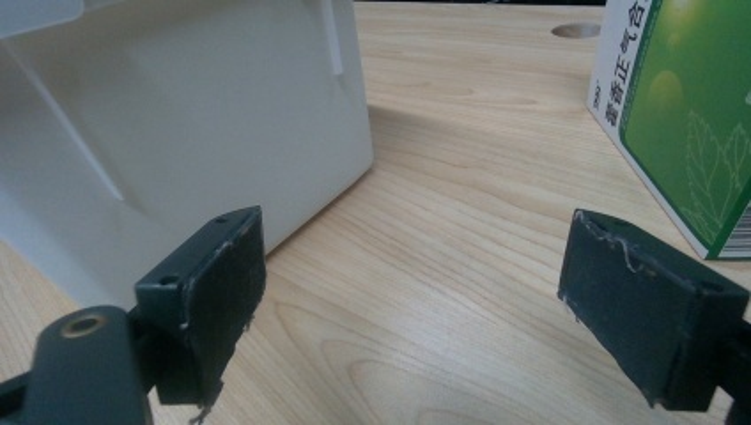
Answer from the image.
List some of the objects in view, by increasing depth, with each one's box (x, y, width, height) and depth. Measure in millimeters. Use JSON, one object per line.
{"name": "white plastic bin", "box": [0, 0, 372, 306], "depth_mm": 116}
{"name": "green cardboard box", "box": [588, 0, 163, 259], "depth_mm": 163}

